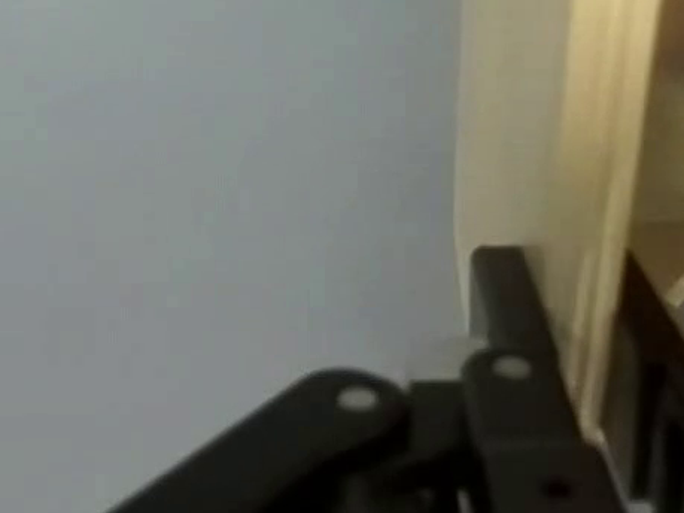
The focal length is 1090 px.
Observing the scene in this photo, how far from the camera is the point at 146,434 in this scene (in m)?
0.384

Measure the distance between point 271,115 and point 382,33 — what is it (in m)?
0.045

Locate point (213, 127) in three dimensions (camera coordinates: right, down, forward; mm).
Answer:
(-41, -42, 353)

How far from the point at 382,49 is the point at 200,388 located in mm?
132

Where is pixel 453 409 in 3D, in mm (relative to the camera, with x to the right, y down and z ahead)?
(13, 18, 128)

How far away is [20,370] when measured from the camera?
14.83 inches

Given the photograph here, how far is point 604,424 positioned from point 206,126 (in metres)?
0.228

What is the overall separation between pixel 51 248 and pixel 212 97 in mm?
74

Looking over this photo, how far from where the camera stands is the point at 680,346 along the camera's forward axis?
13.3 cm

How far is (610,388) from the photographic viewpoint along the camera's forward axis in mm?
149

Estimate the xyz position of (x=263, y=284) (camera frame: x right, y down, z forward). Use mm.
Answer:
(-26, 9, 369)

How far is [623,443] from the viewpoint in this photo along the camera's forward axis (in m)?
0.144

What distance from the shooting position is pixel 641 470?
13.9cm

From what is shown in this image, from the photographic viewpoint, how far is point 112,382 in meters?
0.378

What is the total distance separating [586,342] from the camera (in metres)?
0.137

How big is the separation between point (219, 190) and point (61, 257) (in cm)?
5.7

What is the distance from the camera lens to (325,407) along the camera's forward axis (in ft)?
0.388

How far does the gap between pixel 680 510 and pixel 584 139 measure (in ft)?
0.146
